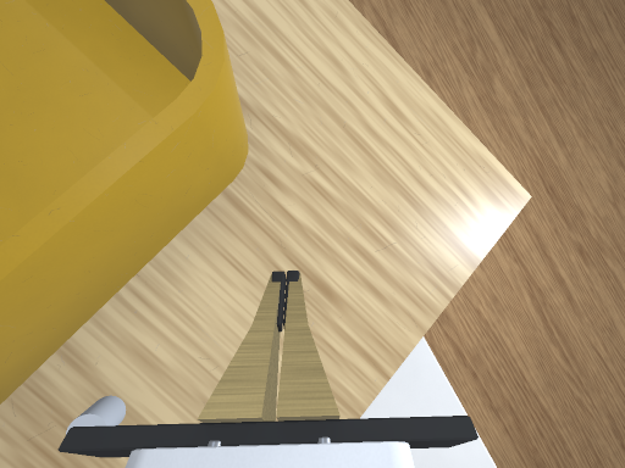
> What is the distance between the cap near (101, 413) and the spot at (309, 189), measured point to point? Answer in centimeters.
16.8 centimetres
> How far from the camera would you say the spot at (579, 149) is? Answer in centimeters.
105.0 centimetres
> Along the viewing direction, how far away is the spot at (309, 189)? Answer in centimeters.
16.3 centimetres
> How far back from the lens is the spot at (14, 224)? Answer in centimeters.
13.2 centimetres
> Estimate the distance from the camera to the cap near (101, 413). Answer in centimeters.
12.2 centimetres
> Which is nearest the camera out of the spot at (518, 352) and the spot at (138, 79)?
The spot at (138, 79)
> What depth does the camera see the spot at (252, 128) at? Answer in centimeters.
16.0 centimetres
